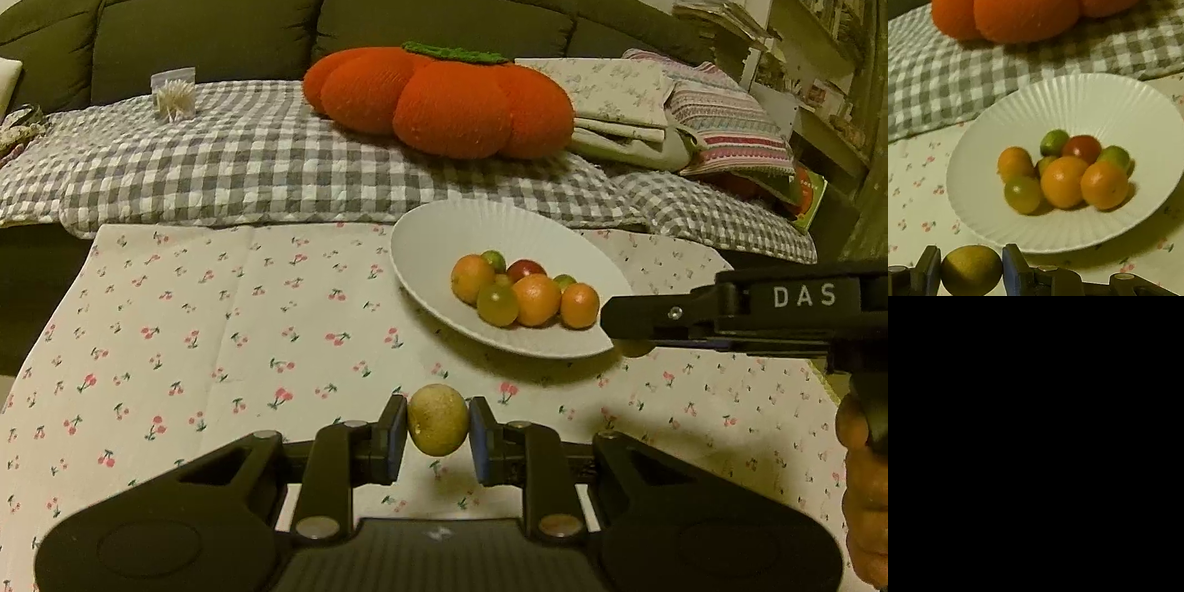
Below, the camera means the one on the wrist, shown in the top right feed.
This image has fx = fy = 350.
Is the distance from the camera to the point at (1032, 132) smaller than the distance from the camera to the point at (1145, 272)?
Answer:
No
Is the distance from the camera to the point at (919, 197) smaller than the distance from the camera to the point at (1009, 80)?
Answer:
Yes
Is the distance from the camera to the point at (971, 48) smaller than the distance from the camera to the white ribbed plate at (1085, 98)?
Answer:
No
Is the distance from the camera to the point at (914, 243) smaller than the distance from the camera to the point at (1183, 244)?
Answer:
No
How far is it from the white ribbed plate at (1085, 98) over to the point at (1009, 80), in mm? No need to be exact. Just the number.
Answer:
111
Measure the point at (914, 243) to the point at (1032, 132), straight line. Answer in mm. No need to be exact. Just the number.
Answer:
164
